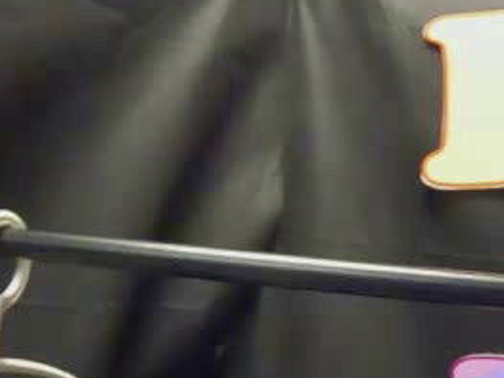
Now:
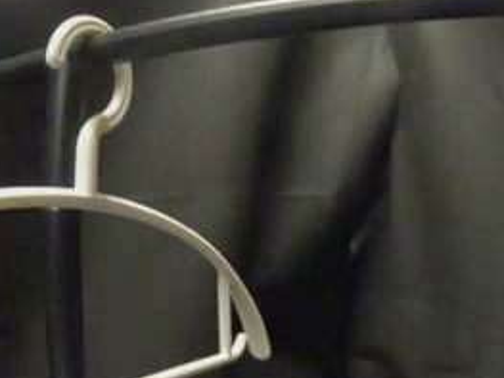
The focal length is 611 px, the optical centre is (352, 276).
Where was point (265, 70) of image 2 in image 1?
[161, 188]
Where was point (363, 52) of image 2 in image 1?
[254, 177]
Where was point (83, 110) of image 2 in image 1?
out of view
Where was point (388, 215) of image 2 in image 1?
[253, 331]
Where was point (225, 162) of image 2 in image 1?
[110, 273]
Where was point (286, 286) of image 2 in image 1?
out of view
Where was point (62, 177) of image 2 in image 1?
out of view
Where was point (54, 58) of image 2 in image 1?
out of view
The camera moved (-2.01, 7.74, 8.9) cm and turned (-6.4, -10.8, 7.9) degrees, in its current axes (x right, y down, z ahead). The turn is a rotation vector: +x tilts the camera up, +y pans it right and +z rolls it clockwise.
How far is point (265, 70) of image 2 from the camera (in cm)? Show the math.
Same point in image 1: (161, 188)
Lens distortion: too large to triangulate
Depth ≈ 63.1 cm
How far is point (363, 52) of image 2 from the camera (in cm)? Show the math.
Same point in image 1: (254, 177)
Lens distortion: too large to triangulate
Depth ≈ 78.2 cm
